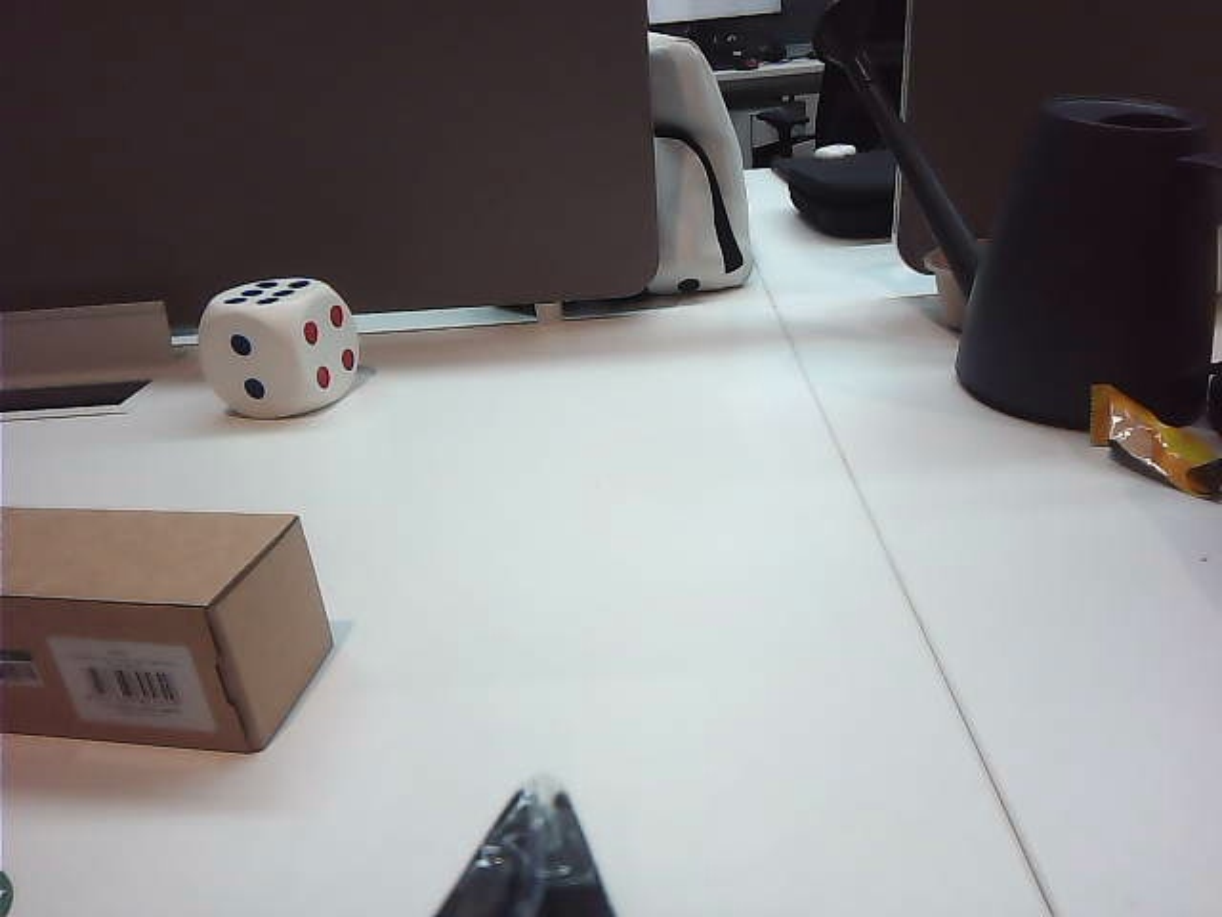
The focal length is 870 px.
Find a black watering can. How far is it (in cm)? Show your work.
Location: (1098, 258)
Opposite edges: (956, 369), (1050, 100)
Apparent size = sqrt((1050 - 956)**2 + (369 - 100)**2) = 285 px
Actual size ~ 16.9 cm
Depth = focal length * actual size / apparent size = 870 * 16.9 / 285 = 51.6 cm
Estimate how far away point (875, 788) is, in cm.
29.2
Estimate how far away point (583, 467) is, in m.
0.519
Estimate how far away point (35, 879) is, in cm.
28.4
